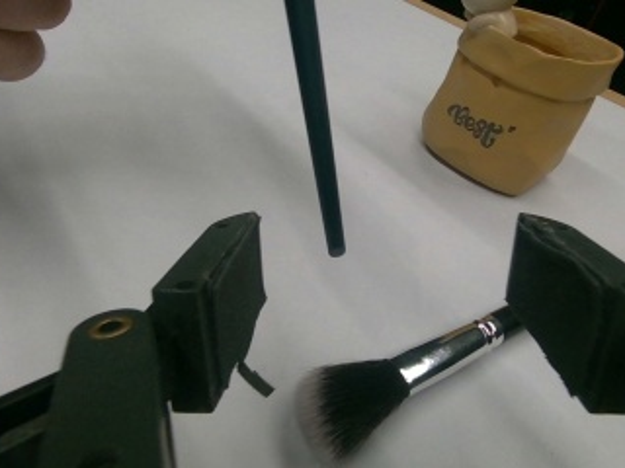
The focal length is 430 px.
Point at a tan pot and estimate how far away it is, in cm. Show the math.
Pixel: (514, 96)
Edge pixels: (447, 73), (579, 126)
Size in pixels = √((579 - 447)² + (126 - 73)²) = 142 px
Real size ≈ 7.3 cm
Depth = focal length × real size / size in pixels = 430 × 7.3 / 142 = 22.1 cm
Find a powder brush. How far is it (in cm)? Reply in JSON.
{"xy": [399, 375], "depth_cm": 13.3}
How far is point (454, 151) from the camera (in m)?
0.238
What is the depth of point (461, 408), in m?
0.142
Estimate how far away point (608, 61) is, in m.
0.191
